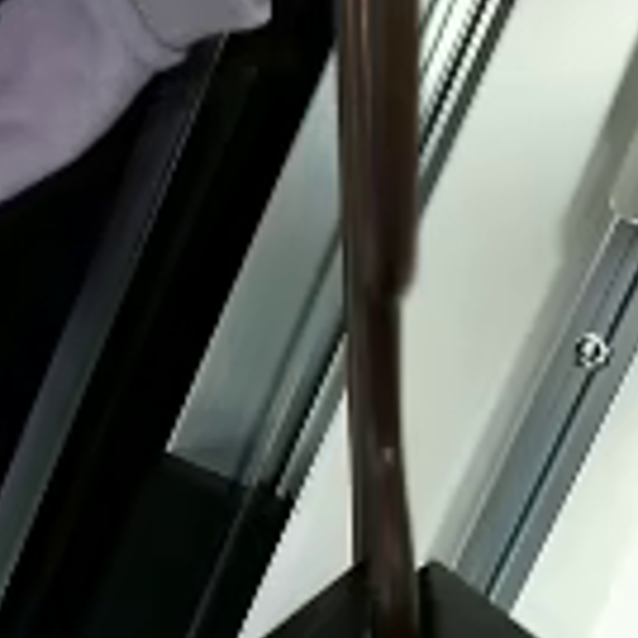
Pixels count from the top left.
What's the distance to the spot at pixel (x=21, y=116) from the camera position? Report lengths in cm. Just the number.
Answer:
29.7
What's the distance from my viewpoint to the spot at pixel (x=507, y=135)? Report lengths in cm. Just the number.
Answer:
29.1
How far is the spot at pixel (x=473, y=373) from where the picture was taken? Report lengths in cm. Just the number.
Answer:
29.8
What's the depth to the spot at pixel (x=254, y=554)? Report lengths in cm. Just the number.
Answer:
31.1
